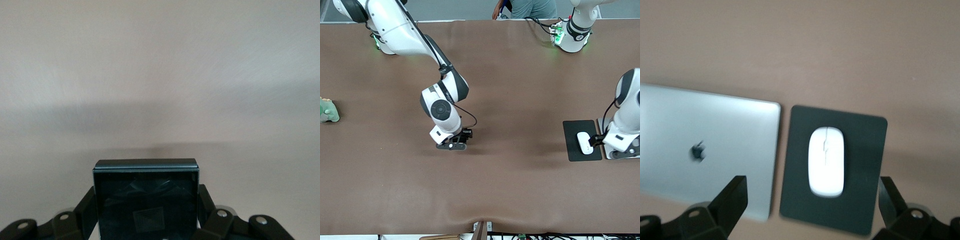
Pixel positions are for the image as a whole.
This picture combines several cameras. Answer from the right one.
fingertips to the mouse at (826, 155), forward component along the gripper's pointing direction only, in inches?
7.5 inches
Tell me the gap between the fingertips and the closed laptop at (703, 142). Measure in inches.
12.8 inches
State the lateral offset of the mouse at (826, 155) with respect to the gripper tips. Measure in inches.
0.4 inches to the right
